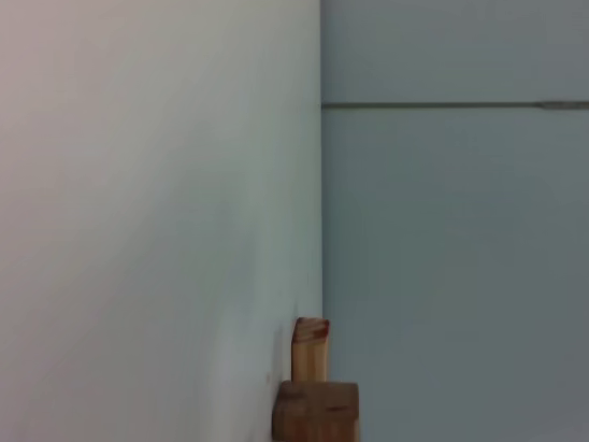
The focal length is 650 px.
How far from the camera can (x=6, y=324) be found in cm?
6.1

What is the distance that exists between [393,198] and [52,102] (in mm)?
459

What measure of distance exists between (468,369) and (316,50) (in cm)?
28.7

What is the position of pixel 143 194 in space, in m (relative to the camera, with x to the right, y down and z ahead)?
(-0.022, -0.004, 0.098)

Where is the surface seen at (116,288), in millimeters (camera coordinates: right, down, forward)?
(-24, 9, 88)

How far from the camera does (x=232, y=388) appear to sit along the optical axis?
0.548 ft

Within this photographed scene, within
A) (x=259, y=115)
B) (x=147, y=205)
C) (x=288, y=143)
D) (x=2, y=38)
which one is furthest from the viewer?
(x=288, y=143)

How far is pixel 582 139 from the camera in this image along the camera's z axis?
0.492 m

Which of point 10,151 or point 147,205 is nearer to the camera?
point 10,151

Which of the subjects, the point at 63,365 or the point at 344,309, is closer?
the point at 63,365

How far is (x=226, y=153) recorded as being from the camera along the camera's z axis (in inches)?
6.18

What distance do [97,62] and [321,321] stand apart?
25.6 cm

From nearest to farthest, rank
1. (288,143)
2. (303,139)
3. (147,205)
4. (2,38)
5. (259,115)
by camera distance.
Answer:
(2,38), (147,205), (259,115), (288,143), (303,139)

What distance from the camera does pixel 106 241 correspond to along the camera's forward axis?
8.4 cm

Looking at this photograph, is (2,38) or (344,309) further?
(344,309)

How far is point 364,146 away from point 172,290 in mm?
411

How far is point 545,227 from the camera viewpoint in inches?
19.99

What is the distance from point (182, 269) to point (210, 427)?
1.70 inches

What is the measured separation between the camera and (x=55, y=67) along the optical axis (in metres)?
0.071

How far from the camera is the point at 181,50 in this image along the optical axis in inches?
4.64

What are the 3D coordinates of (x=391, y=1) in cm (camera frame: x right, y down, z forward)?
(7.2, -16.2, 48.9)

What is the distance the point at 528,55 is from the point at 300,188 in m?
0.241

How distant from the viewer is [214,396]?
14.6 centimetres
